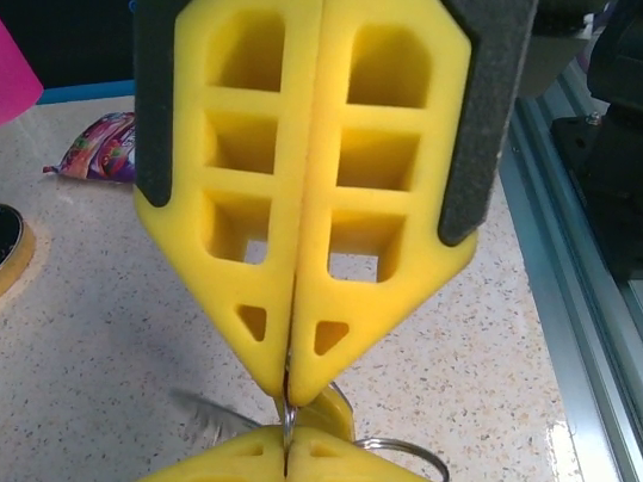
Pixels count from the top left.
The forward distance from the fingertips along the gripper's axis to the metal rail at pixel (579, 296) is 22cm.
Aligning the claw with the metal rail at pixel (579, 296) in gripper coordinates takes 21cm to the right and 8cm down.
